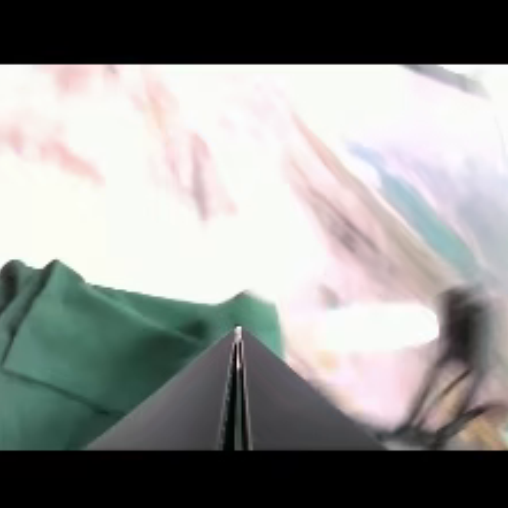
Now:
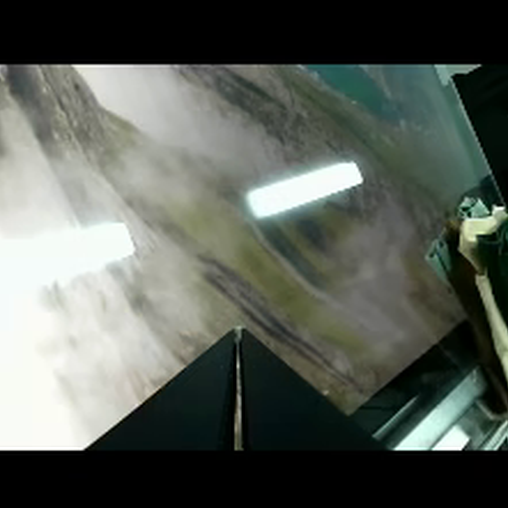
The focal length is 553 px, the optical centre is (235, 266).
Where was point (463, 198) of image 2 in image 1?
out of view
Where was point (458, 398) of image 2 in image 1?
out of view
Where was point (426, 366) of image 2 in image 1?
out of view
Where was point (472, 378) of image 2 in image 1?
out of view
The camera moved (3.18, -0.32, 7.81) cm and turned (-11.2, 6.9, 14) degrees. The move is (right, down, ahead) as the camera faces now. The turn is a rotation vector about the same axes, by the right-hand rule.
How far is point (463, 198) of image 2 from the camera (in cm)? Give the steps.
Match in image 1: out of view, so can't triangulate
Depth ~ 102.4 cm
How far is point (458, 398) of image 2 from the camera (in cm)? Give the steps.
Match in image 1: out of view, so can't triangulate
Depth ~ 86.1 cm
